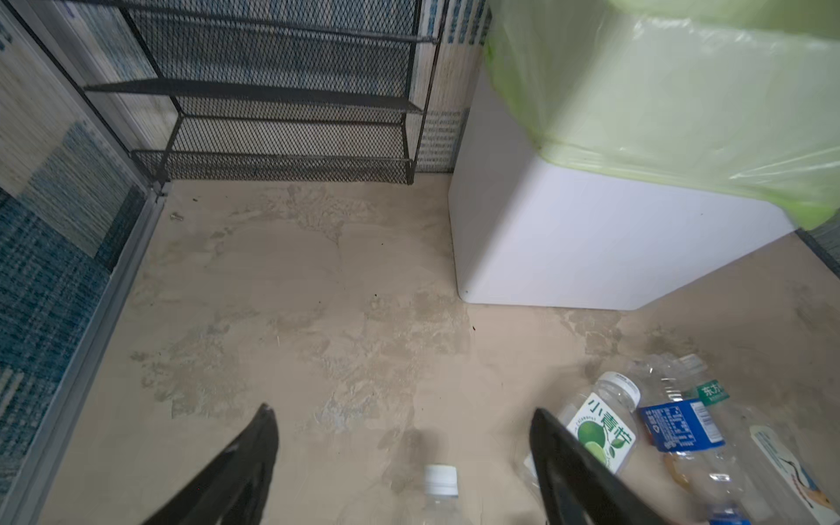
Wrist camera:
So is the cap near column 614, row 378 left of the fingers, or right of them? It's right for the cap near column 614, row 378.
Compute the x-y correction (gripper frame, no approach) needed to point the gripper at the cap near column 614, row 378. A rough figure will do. Move 24 cm to the right and 18 cm down.
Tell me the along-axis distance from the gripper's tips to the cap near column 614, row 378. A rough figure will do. Something like 17 cm.
